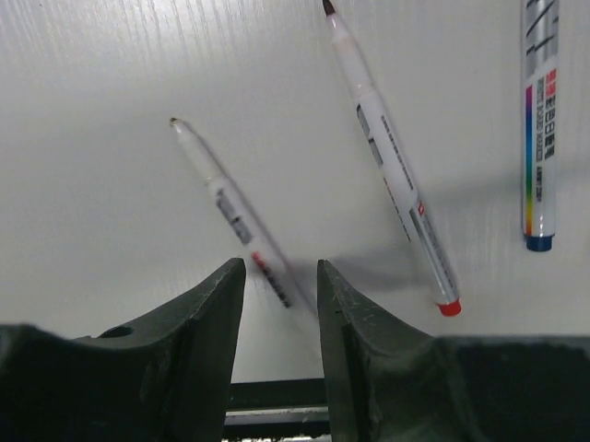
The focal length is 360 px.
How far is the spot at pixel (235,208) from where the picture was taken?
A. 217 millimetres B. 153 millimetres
B.
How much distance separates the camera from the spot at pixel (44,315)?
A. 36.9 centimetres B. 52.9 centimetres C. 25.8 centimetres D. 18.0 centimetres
D.
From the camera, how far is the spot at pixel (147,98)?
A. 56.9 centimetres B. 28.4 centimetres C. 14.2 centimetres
C.
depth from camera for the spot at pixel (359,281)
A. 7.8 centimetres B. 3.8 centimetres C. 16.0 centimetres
C.
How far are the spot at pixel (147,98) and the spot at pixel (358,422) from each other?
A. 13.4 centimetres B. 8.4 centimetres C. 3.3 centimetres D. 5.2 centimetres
A.
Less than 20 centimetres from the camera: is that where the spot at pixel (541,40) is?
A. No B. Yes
B.
